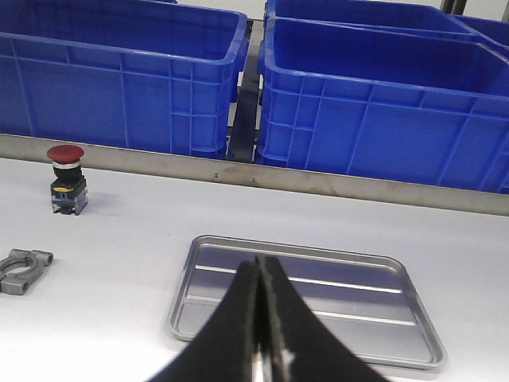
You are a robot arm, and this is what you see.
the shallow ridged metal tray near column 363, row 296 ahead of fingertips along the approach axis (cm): 23.3
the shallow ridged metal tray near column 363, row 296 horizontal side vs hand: right
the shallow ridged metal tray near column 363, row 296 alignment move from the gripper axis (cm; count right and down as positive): 10.7, 17.6
